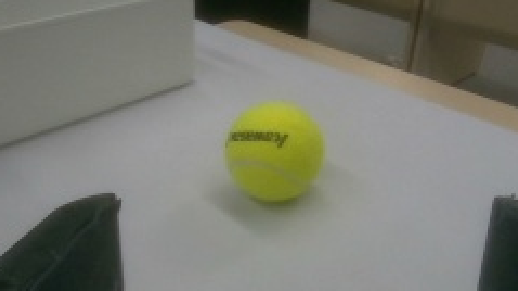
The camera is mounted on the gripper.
check: width of the ball < 9.1cm? (Y/N) Y
